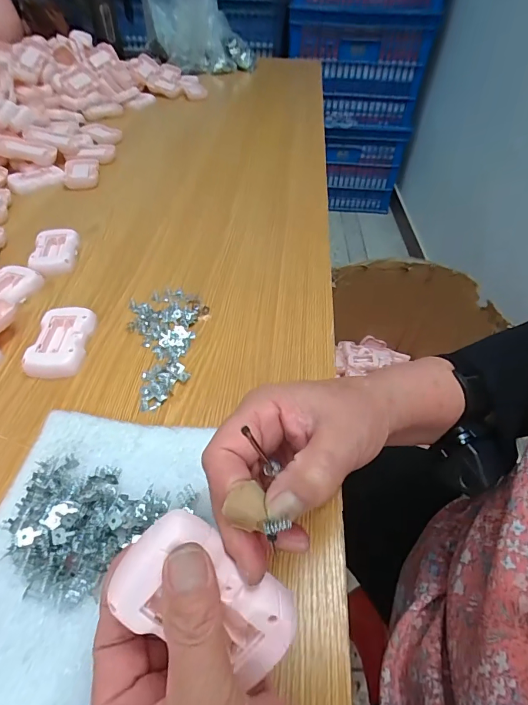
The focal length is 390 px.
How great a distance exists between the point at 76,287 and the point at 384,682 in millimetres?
495

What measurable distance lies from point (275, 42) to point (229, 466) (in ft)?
6.204

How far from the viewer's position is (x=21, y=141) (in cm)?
68.4

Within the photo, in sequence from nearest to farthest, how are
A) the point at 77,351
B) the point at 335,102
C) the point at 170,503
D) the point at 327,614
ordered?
1. the point at 327,614
2. the point at 170,503
3. the point at 77,351
4. the point at 335,102

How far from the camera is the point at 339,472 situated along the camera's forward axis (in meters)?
0.179

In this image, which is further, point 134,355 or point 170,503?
point 134,355

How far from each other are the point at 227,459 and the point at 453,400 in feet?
0.563

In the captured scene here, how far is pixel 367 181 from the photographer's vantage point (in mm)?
1967

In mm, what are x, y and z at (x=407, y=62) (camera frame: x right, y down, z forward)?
(535, -1082, 1466)

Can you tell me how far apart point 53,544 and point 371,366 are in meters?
0.993

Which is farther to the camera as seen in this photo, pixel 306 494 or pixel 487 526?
pixel 487 526

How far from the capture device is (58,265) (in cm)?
49.0

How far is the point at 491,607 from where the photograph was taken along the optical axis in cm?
23.2

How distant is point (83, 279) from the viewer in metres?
0.496

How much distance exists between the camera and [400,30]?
52.15 inches

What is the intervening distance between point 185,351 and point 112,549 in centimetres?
20.2

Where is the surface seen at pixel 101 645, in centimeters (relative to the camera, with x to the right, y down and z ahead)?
(-7.6, 13.6, 18.3)

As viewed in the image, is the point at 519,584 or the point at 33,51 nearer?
the point at 519,584

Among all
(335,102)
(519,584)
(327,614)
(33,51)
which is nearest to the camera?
(519,584)

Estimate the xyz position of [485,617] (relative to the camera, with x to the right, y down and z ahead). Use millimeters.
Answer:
(132, 158, 233)

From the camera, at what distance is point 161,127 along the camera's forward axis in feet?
4.081

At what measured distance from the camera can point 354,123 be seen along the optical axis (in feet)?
5.545

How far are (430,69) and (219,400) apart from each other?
5.890 feet
